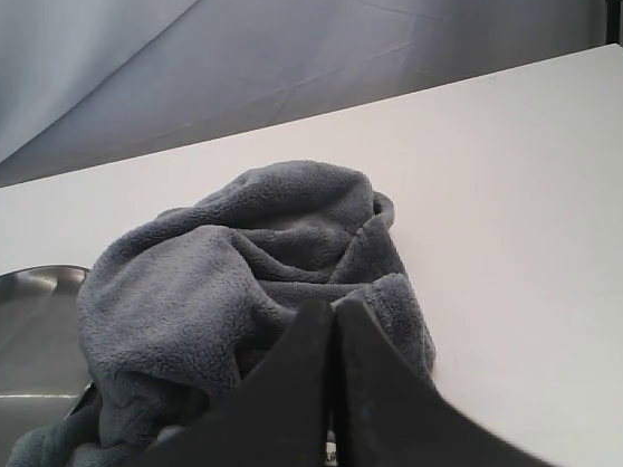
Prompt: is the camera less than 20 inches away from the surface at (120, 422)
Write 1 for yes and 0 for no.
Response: 1

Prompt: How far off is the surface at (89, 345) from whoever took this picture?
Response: 9.2 inches

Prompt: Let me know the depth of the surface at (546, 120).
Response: 17.6 inches

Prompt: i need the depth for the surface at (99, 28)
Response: 28.5 inches

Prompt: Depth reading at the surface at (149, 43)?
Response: 29.1 inches

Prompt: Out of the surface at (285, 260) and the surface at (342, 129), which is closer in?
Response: the surface at (285, 260)

